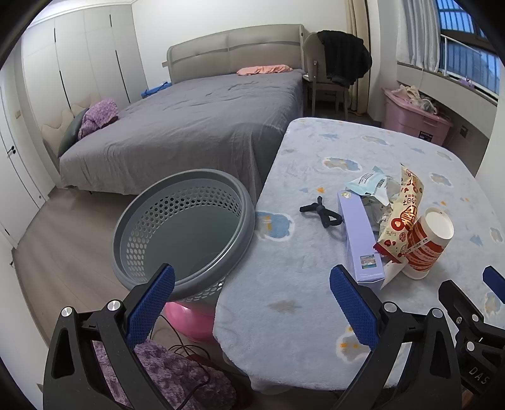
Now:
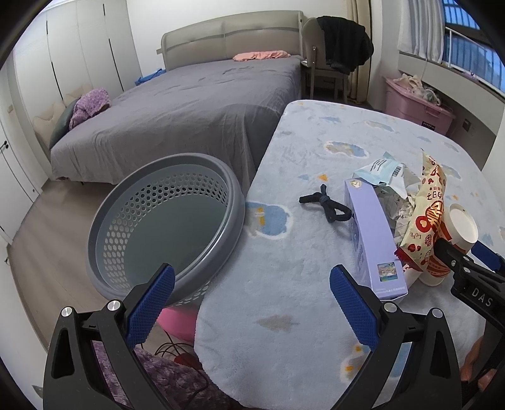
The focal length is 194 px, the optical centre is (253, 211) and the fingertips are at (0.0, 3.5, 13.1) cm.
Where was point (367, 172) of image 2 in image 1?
[356, 185]
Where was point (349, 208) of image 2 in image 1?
[340, 215]
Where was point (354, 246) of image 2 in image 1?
[345, 245]
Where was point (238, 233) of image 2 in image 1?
[250, 237]
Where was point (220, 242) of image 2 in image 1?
[235, 244]
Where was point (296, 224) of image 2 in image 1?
[298, 229]
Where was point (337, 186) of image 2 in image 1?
[333, 197]
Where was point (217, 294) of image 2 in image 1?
[234, 284]
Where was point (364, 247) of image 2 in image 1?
[350, 244]
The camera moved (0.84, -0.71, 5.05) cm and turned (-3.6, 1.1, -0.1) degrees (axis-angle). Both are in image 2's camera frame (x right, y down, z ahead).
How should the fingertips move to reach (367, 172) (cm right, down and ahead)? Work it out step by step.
Match in image 1: (356, 185)
Lens distortion: too large to triangulate
Depth by eye ≈ 20.2 cm
Right of the camera ≈ 13.8 cm
Down from the camera ≈ -4.7 cm
Offset = (right, down, depth) − fingertips = (13.8, -4.7, 20.2) − (0.0, 3.5, 13.1) = (13.8, -8.2, 7.1) cm
If I closed now, would that point be between the fingertips? no
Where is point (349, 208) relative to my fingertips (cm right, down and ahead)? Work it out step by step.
Match in image 1: (340, 215)
Lens distortion: small
With the camera's turn undone = (340, 215) rotated by (3.6, -1.1, 0.1) degrees = (336, 203)
Shift in x = 336 − 349 = -13 px
Pixels from centre = 336 − 253 = 83 px
Depth = (focal length × move right − pixels from centre × move ahead) / shift = (194 × 0.84 − 83 × 5.05) / (-13) = (162.96 − 419.15) / (-13) = -256.19 / (-13) = 19.7 cm
Right of the camera ≈ 10.7 cm
Down from the camera ≈ -0.3 cm
Offset = (right, down, depth) − fingertips = (10.7, -0.3, 19.7) − (0.0, 3.5, 13.1) = (10.7, -3.8, 6.6) cm
If I closed now, would that point be between the fingertips? no
